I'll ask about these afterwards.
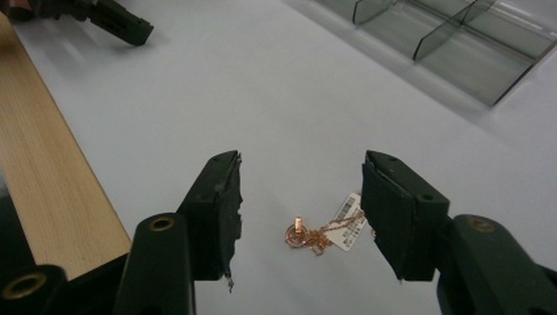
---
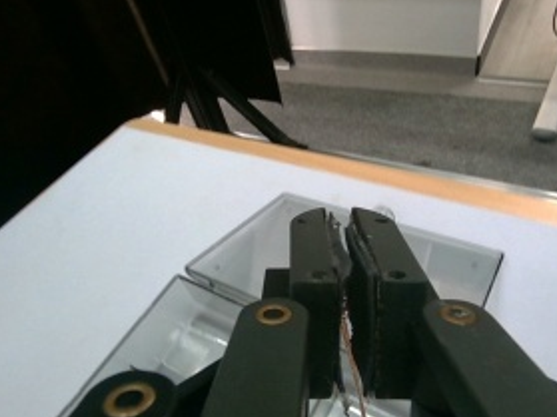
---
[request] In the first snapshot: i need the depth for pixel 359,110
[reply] about 19.7 centimetres
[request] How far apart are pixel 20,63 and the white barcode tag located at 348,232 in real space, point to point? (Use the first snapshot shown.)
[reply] about 31.0 centimetres
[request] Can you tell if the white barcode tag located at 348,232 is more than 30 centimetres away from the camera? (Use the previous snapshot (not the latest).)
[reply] nope
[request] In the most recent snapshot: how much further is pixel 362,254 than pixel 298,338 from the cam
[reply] about 2.4 centimetres
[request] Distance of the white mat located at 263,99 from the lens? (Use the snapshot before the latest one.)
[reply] about 20.6 centimetres
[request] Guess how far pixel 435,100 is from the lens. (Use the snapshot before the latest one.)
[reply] about 19.9 centimetres
